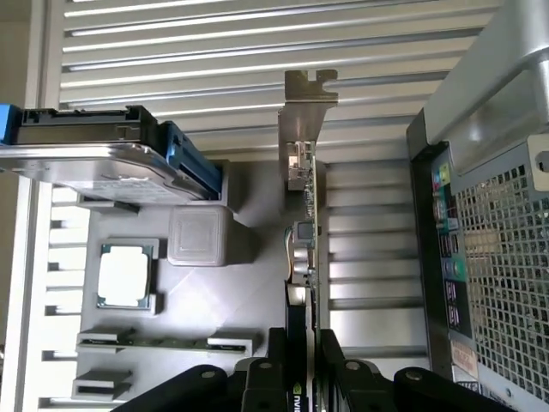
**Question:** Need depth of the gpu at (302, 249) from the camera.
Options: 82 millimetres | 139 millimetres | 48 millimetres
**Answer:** 139 millimetres

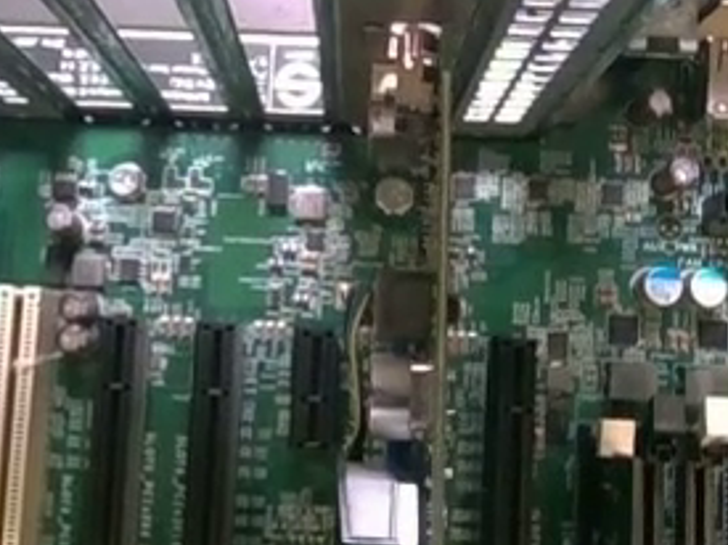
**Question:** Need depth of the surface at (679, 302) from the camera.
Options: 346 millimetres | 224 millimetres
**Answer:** 224 millimetres

